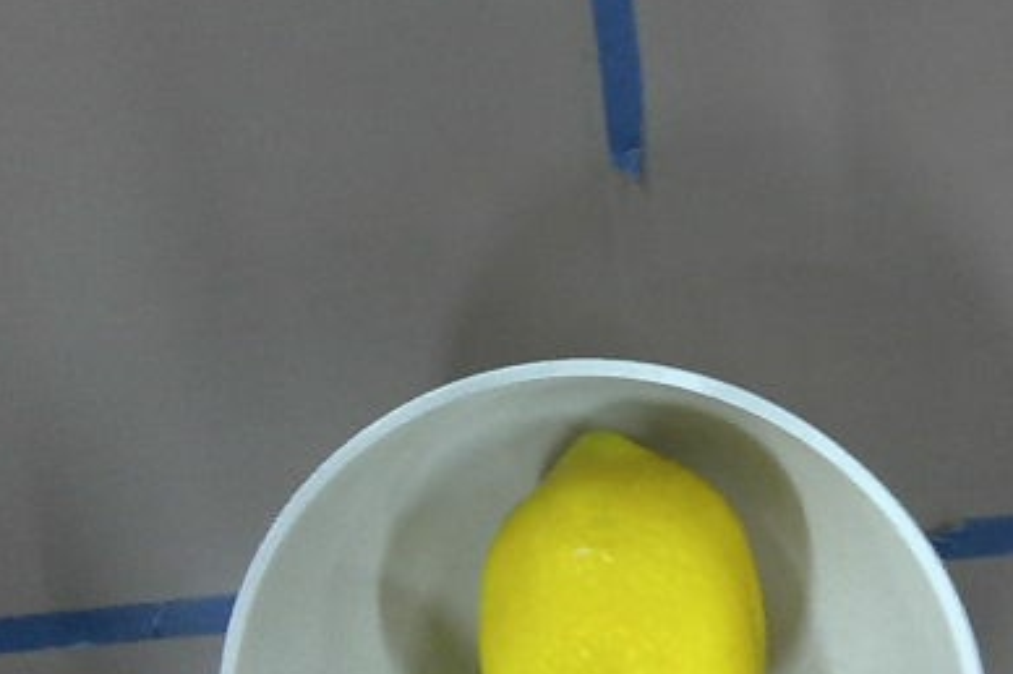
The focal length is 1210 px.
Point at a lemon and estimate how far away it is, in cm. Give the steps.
Position in the image: (620, 607)
Endpoints: (481, 649), (763, 649)
Size in pixels = 763 − 481 = 282 px
True size ≈ 5.8 cm
Depth = focal length × true size ÷ size in pixels = 1210 × 5.8 ÷ 282 = 24.9 cm
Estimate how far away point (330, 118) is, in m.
0.290
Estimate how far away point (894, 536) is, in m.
0.226
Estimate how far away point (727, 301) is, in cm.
28.8
